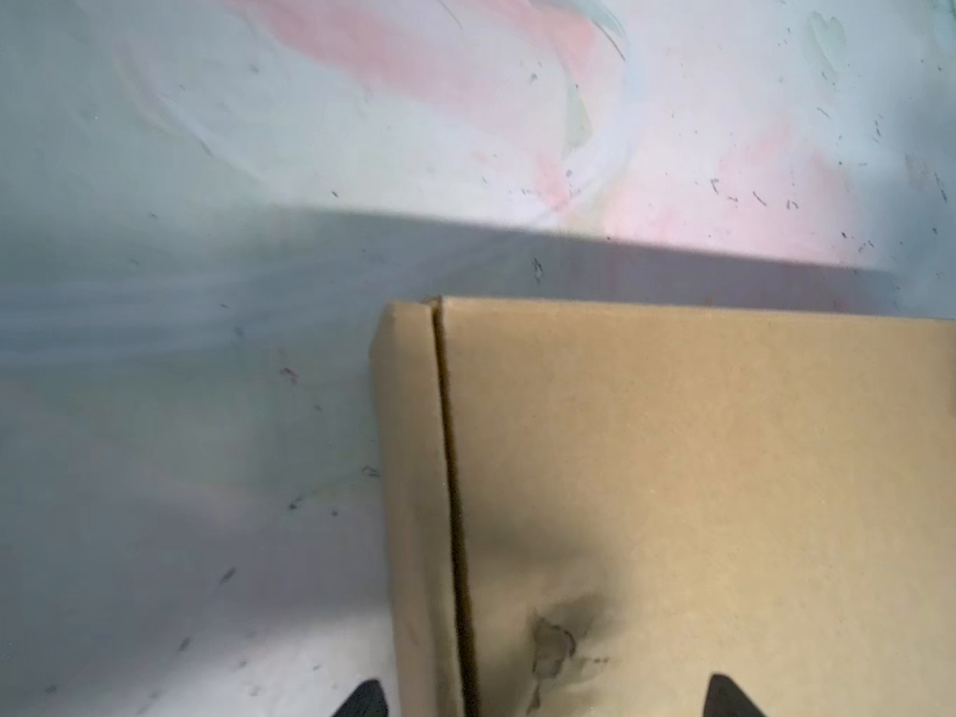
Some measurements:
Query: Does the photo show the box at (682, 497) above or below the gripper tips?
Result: Above.
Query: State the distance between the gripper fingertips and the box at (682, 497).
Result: 6.3 centimetres.
